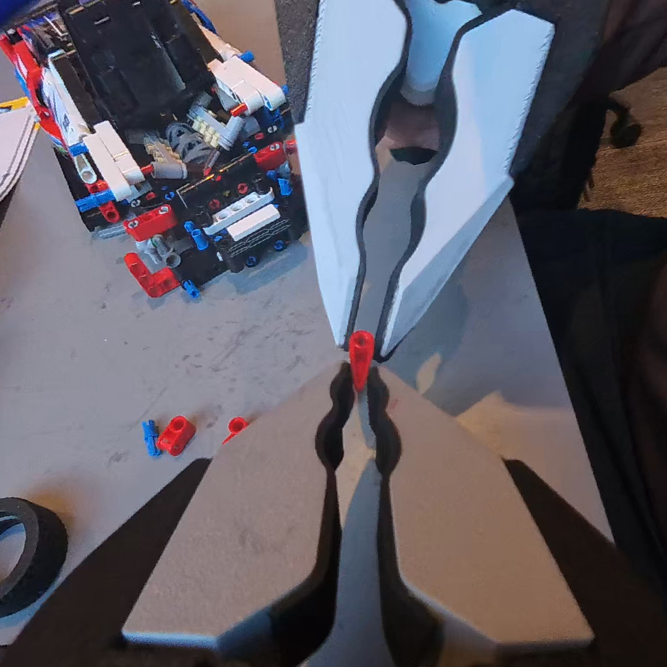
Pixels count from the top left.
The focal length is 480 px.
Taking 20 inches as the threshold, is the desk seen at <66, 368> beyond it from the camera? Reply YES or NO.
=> NO
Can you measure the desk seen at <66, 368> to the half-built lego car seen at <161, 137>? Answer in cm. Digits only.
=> 13.6
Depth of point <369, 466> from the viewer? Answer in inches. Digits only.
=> 6.9
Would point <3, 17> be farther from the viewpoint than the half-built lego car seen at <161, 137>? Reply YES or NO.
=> YES
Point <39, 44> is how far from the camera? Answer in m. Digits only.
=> 0.314
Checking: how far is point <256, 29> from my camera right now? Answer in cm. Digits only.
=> 42.3
